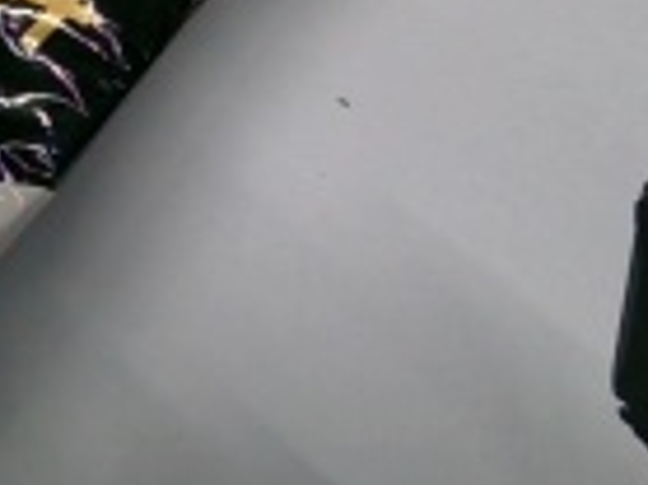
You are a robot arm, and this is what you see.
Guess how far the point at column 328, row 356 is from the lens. 14.7 centimetres.
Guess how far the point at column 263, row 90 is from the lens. 17.2 centimetres.
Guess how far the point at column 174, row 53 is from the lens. 17.2 centimetres.
